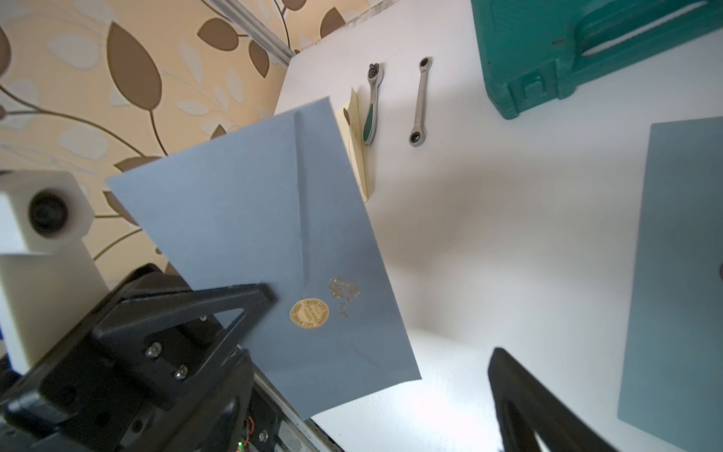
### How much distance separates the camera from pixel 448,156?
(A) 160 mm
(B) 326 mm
(B) 326 mm

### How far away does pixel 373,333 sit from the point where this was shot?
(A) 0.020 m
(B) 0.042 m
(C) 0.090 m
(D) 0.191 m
(D) 0.191 m

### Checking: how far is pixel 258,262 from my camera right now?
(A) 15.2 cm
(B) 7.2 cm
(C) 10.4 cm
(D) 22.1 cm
(A) 15.2 cm

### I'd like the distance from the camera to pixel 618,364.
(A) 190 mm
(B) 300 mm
(A) 190 mm

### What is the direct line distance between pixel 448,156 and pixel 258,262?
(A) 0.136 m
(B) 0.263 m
(B) 0.263 m

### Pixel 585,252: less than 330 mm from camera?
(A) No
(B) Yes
(B) Yes

